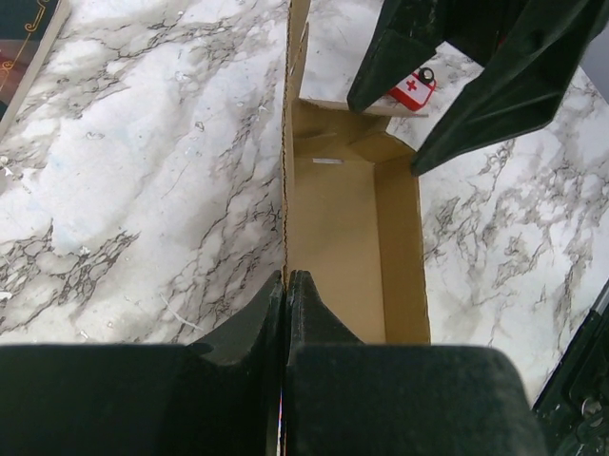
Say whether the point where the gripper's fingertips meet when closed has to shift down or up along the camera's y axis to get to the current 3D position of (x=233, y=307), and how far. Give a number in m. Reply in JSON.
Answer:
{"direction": "down", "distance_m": 0.041}

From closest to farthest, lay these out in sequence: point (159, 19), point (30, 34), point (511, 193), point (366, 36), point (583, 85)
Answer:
1. point (30, 34)
2. point (159, 19)
3. point (366, 36)
4. point (511, 193)
5. point (583, 85)

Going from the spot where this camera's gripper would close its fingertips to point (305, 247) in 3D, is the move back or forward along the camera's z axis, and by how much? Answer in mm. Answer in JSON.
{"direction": "forward", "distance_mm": 170}

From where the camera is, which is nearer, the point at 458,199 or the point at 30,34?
the point at 30,34

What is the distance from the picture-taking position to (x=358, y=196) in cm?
33.8

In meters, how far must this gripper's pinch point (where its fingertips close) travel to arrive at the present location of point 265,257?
0.164

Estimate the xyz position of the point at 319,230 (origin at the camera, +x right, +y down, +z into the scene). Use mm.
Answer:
(10, -2, 324)

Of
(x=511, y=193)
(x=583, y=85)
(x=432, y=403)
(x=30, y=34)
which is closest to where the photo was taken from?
(x=432, y=403)

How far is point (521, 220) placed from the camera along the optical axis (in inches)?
16.18

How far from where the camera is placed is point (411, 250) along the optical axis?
1.010 ft

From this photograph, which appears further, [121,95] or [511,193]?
[511,193]

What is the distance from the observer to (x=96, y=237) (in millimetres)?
272

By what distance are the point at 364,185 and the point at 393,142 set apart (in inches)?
2.05

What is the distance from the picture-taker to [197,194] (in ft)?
0.987

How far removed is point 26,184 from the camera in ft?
0.862

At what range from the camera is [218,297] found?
29.3cm

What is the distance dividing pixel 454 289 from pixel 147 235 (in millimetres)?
286

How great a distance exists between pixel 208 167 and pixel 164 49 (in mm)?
108

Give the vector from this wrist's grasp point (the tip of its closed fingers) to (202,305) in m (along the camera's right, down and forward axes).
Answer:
(-0.075, 0.038, 0.139)

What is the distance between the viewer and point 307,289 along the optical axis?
12.0cm

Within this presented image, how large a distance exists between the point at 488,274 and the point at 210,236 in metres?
0.281

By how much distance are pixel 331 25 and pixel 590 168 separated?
367mm

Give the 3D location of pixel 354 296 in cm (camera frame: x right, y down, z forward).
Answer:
(4.1, 5.6, 32.6)

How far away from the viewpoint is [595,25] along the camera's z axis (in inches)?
6.06

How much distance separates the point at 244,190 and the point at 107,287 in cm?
12.7

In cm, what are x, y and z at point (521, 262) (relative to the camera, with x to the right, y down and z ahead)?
(23.2, 3.2, 40.2)

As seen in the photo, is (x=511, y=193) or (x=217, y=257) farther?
(x=511, y=193)
